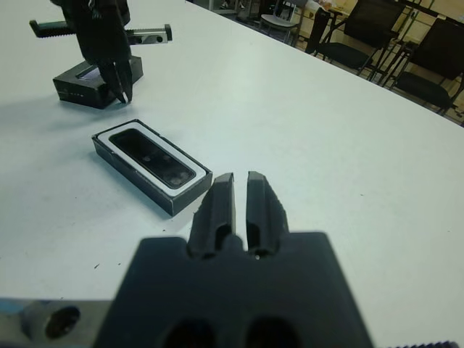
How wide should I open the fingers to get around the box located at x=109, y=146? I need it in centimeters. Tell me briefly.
A grasp on the box located at x=109, y=146 requires a jaw opening of about 5 centimeters.
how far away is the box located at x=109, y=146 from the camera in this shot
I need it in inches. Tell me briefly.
From the viewpoint of this photo, the box located at x=109, y=146 is 8 inches away.
